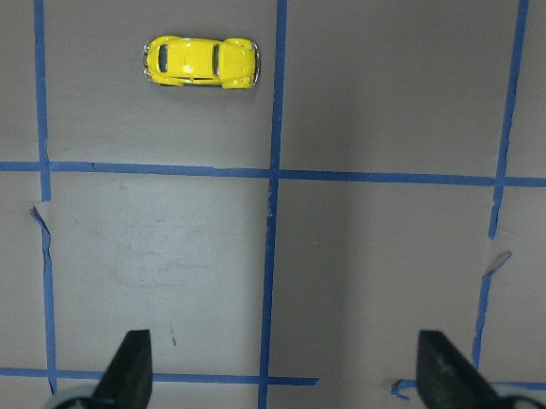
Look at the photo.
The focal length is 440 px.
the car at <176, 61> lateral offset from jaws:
Left 8 cm.
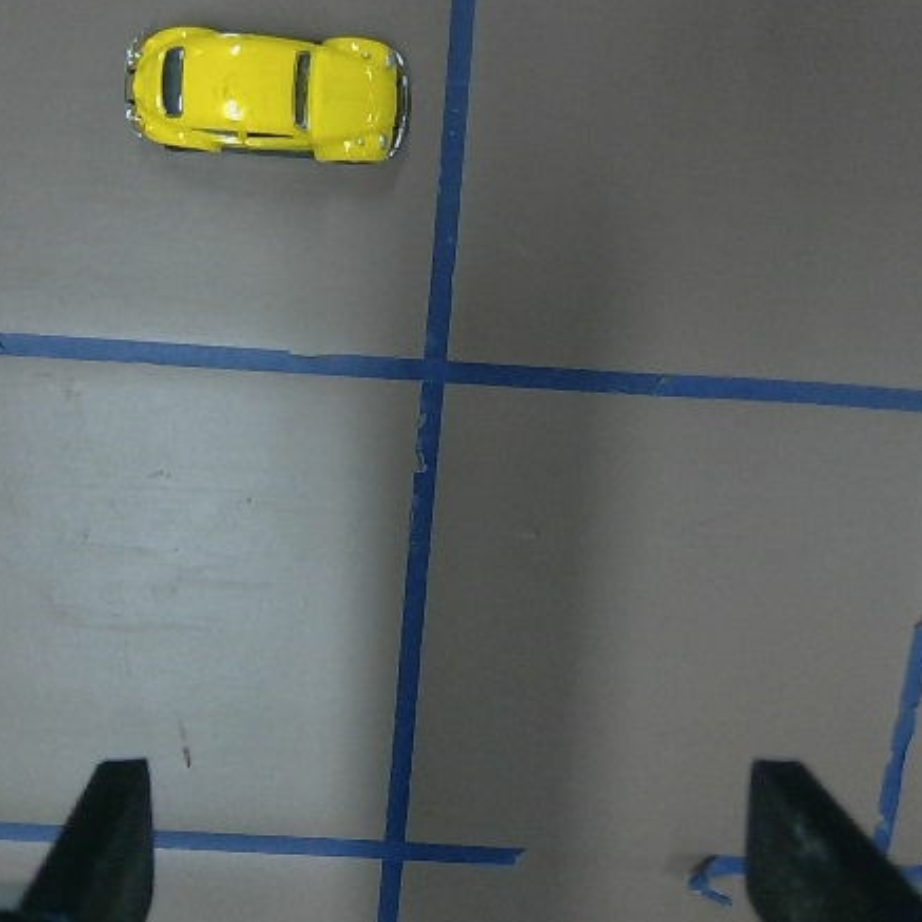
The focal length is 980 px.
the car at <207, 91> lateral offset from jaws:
Left 8 cm.
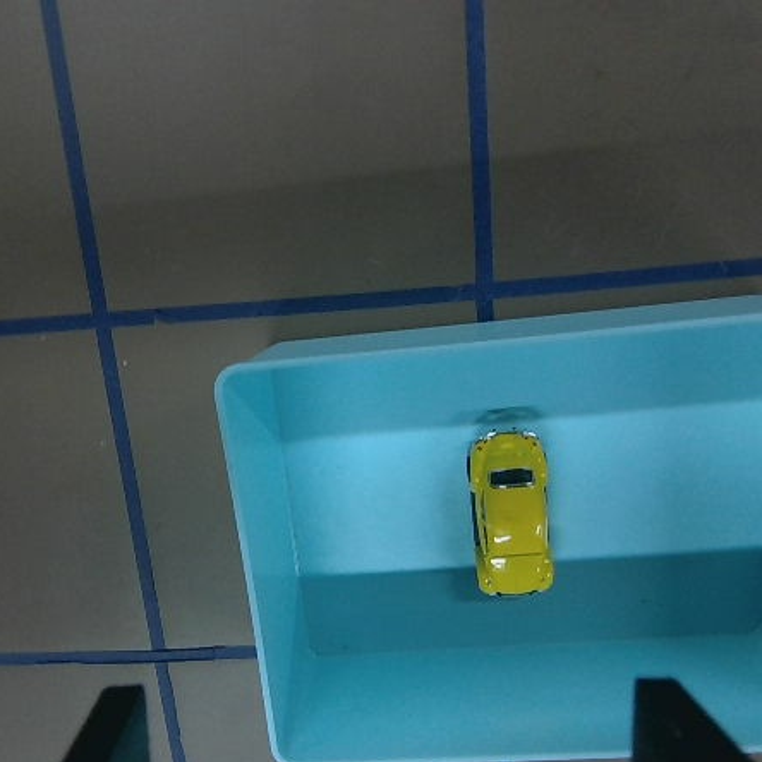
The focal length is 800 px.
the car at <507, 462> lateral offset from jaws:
Right 9 cm.
